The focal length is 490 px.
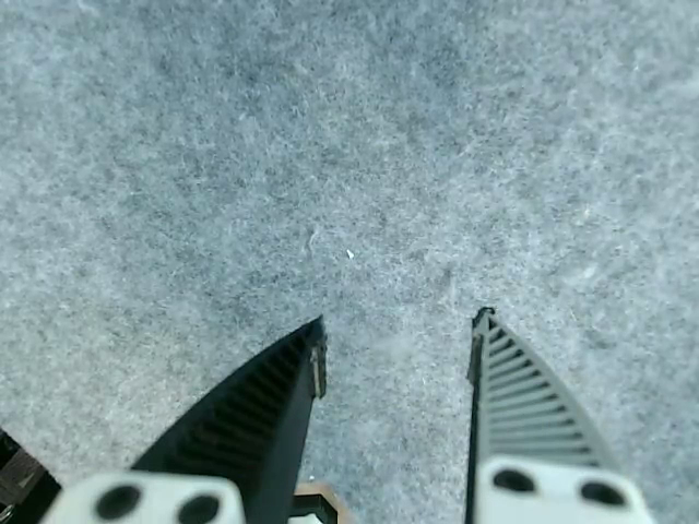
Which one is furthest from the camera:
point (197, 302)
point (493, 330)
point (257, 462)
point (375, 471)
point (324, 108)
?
point (375, 471)

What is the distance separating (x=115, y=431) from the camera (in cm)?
19.4

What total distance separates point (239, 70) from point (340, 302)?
8.1 cm

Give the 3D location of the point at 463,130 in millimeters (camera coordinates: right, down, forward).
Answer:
(35, -40, 151)

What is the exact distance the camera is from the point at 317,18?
14.2 cm

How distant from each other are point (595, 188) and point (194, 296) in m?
0.138

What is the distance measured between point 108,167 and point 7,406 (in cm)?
10.8

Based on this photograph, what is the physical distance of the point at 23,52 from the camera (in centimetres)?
14.6

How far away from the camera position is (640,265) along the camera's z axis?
0.547 feet

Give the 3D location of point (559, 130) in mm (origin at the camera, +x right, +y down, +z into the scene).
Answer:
(64, -40, 151)

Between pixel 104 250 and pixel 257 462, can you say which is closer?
pixel 257 462

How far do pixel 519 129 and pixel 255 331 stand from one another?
0.365 feet

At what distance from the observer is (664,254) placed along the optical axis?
0.165 meters

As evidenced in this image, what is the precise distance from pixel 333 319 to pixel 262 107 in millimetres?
75

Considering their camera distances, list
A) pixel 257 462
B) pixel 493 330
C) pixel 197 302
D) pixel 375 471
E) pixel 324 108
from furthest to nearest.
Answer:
pixel 375 471, pixel 197 302, pixel 324 108, pixel 493 330, pixel 257 462

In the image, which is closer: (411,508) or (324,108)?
(324,108)

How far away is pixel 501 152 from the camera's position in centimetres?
15.3

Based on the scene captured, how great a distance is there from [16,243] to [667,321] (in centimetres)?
22.6

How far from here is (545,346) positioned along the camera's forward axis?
17.8 cm

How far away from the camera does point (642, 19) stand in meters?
0.140

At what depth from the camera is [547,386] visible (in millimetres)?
102

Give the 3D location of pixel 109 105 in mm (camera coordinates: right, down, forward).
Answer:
(-73, -48, 151)

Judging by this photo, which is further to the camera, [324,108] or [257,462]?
[324,108]
